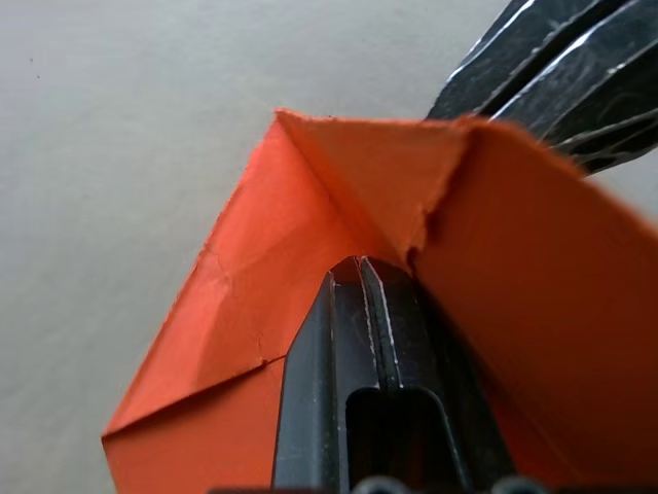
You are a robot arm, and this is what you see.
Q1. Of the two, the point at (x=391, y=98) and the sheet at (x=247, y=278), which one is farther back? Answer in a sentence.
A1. The point at (x=391, y=98) is the more distant one.

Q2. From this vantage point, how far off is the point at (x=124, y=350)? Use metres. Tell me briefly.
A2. Estimated at 0.083 meters.

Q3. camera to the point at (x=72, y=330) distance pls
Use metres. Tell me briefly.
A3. Roughly 0.084 meters from the viewpoint.

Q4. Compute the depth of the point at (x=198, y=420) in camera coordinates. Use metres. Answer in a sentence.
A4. It's roughly 0.079 meters from the lens.

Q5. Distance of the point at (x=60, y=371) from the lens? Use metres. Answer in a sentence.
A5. That's 0.080 meters.

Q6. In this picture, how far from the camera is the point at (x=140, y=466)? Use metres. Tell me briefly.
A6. Roughly 0.074 meters from the viewpoint.

